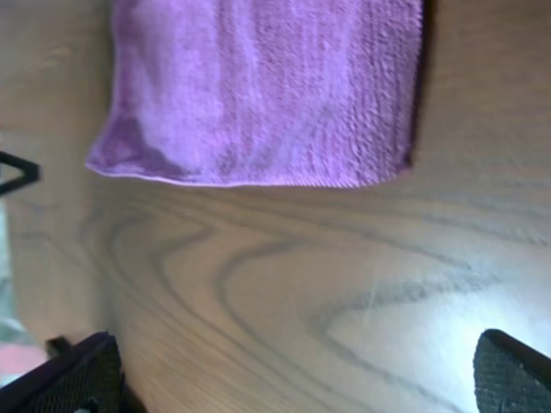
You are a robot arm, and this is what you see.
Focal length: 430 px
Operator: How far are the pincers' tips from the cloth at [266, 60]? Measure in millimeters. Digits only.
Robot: 182
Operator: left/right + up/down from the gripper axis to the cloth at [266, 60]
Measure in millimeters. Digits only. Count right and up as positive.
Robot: [-14, 48]
